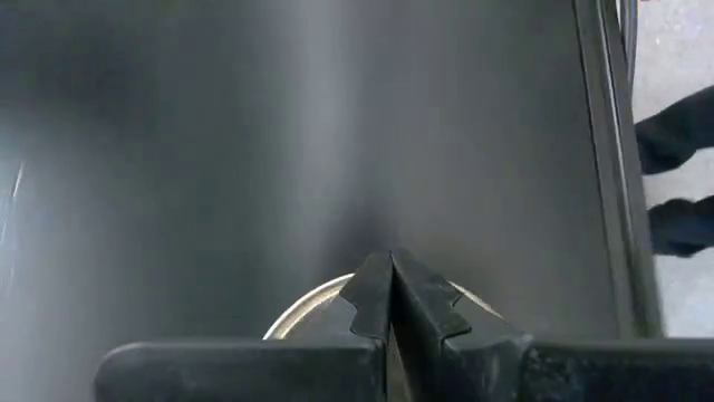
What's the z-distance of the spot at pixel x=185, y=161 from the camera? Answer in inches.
6.1 in
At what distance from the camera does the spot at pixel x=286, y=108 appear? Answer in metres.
0.160 m
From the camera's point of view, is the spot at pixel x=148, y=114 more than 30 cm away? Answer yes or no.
No
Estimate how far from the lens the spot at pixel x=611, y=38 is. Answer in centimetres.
16.7 cm
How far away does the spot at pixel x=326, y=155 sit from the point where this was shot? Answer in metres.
0.158 m
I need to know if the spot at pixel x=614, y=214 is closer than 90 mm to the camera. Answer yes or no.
No
